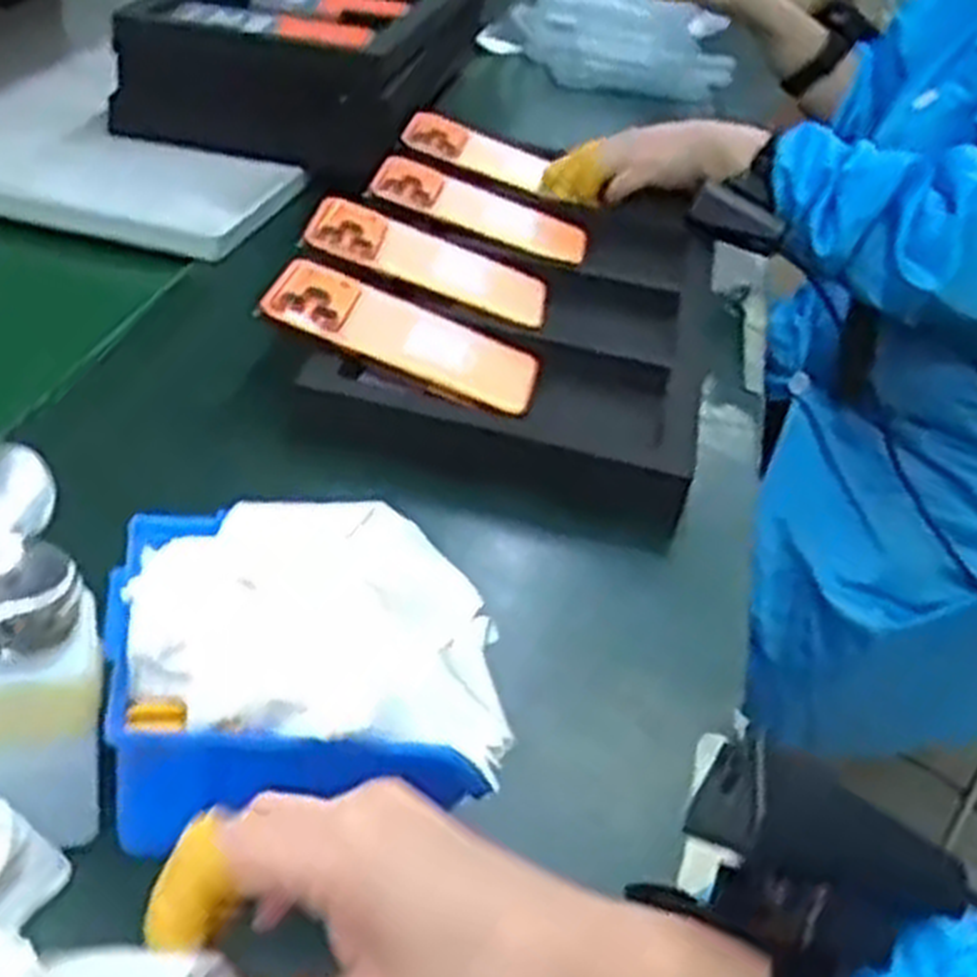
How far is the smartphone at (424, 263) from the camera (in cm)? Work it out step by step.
Edges: (310, 218), (544, 312)
Actual span across the view ≈ 16.4 cm
Span in the image = √((544 - 310)² + (312 - 218)²) = 252 px
Focal length ≈ 1240 px
Distance = focal length · actual span / span in the image = 1240 · 16.4 / 252 = 80.7 cm
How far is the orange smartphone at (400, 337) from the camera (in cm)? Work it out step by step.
Edges: (273, 282), (532, 394)
Actual span across the view ≈ 16.5 cm
Span in the image = √((532 - 273)² + (394 - 282)²) = 282 px
Distance = focal length · actual span / span in the image = 1240 · 16.5 / 282 = 72.6 cm
